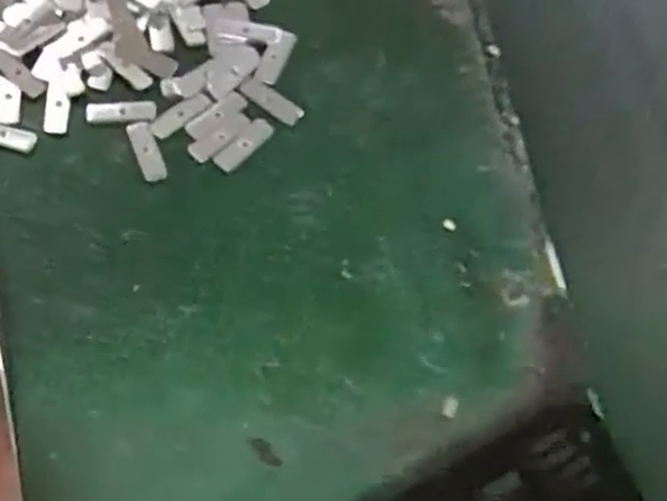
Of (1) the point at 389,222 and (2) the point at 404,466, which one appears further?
(1) the point at 389,222

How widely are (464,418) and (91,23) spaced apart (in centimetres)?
20.0

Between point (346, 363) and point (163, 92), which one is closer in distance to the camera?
point (346, 363)

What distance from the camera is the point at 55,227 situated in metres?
0.26

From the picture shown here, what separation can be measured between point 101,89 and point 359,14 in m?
0.10

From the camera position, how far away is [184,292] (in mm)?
257

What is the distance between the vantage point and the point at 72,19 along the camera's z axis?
0.975 ft

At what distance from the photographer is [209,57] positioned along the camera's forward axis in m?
0.30

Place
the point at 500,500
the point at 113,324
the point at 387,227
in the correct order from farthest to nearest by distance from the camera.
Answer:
1. the point at 387,227
2. the point at 113,324
3. the point at 500,500

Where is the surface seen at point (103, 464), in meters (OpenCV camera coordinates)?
(-0.070, 0.066, 0.230)

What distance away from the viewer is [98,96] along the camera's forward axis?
0.28m

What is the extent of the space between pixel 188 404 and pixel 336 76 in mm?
138

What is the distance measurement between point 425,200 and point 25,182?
141 millimetres

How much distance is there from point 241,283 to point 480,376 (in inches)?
3.23

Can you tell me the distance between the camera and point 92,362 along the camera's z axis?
24.3cm

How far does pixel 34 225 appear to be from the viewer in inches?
10.25

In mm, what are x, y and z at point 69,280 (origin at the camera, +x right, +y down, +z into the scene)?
(-89, 10, 253)

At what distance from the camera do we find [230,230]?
26.9 centimetres

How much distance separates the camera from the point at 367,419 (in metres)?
0.24

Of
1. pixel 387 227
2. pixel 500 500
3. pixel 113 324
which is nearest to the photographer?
pixel 500 500

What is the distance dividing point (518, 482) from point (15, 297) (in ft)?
0.55

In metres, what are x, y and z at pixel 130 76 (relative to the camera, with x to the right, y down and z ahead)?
(-0.077, -0.066, 0.291)
